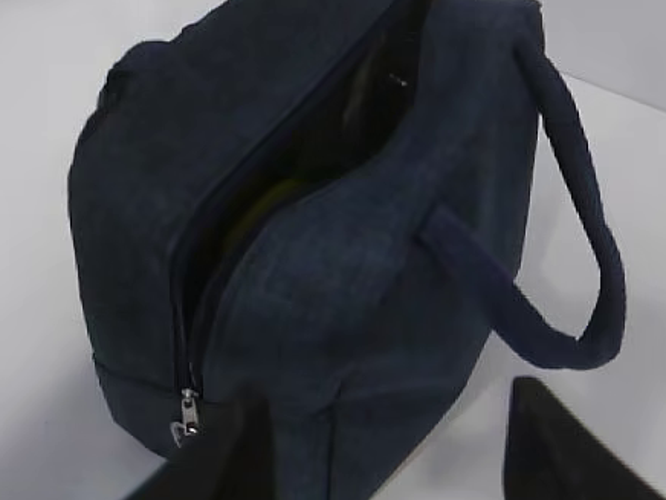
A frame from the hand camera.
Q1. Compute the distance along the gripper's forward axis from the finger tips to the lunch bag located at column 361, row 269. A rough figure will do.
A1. about 11 cm

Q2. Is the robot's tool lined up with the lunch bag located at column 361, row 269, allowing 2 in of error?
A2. yes

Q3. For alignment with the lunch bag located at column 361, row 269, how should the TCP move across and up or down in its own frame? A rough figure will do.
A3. left: 1 cm; down: 2 cm

